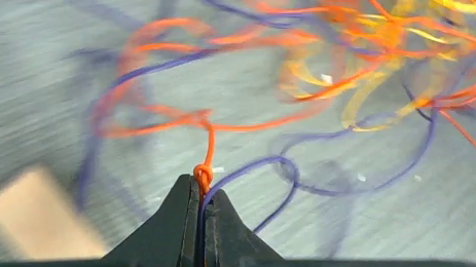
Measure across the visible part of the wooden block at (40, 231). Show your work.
True span ≈ 2.7 cm
Endpoints: (13, 252), (74, 205)
Apparent span = √((74 - 13)² + (252 - 205)²) = 77 px
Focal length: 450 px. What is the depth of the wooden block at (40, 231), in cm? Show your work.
Distance from the camera = focal length × true span / apparent span = 450 × 2.7 / 77 = 15.8 cm
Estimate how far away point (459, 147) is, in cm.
30.0
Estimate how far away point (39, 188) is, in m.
0.163
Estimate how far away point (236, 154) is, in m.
0.218
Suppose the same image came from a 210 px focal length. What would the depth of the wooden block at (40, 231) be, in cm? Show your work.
Distance from the camera = focal length × true span / apparent span = 210 × 2.7 / 77 = 7.4 cm
